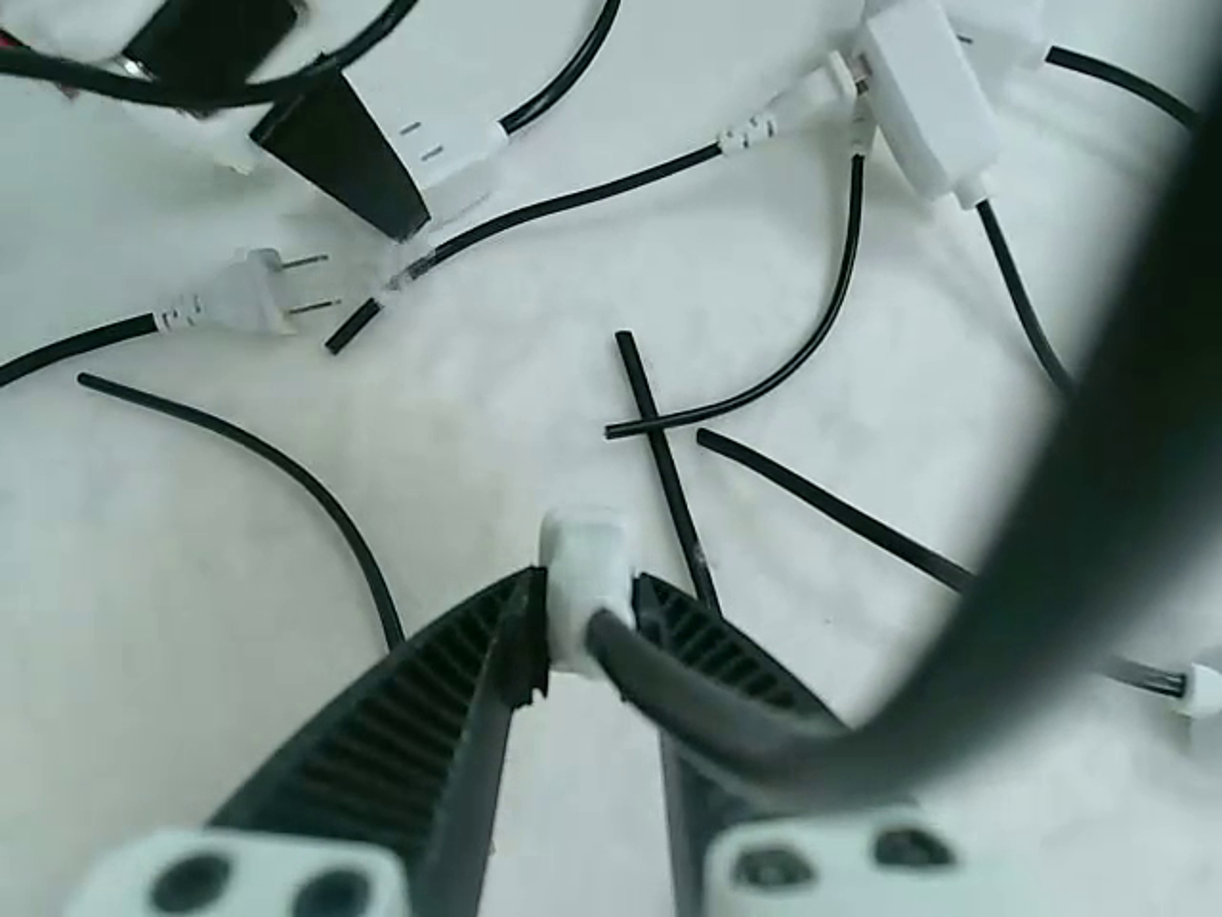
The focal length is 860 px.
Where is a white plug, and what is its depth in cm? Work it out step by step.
Position in the image: (577, 558)
Edge pixels: (546, 597), (630, 594)
Size in pixels = √((630 − 546)² + (597 − 594)²) = 84 px
True size ≈ 1.2 cm
Depth = focal length × true size / size in pixels = 860 × 1.2 / 84 = 12.3 cm
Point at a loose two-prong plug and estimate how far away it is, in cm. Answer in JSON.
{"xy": [239, 295], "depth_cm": 24.2}
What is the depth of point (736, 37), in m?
0.276
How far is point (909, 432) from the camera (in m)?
0.228
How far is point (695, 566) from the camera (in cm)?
21.5
